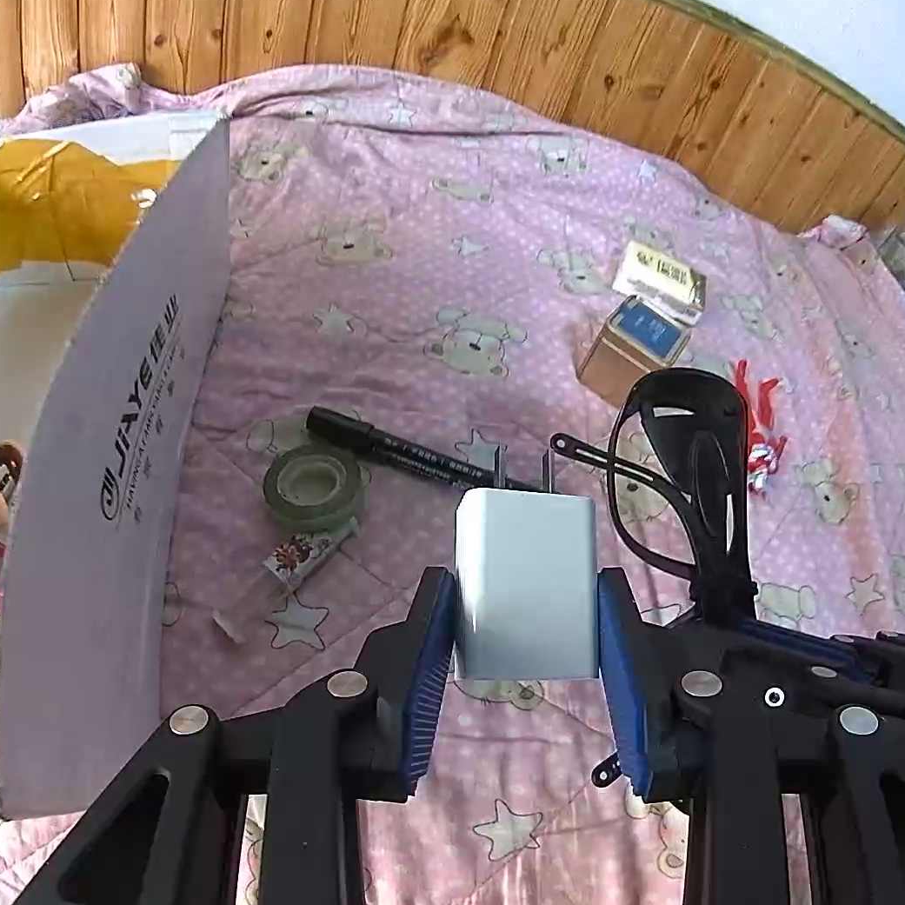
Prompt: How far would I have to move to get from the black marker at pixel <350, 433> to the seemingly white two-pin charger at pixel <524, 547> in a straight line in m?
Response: It comes to 0.172 m.

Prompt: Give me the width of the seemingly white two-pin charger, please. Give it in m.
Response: My estimate is 0.029 m.

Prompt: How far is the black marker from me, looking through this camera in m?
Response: Roughly 0.259 m from the viewpoint.

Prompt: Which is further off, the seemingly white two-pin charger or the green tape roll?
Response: Probably the green tape roll.

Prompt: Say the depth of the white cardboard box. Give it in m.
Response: I'd say 0.118 m.

